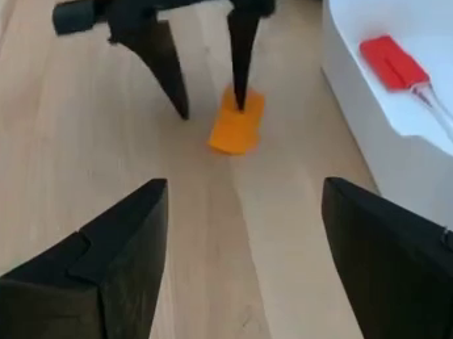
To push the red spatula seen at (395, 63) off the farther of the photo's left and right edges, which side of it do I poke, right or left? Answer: Right.
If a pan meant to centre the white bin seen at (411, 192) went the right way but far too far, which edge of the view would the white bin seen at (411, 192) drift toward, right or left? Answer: Left.
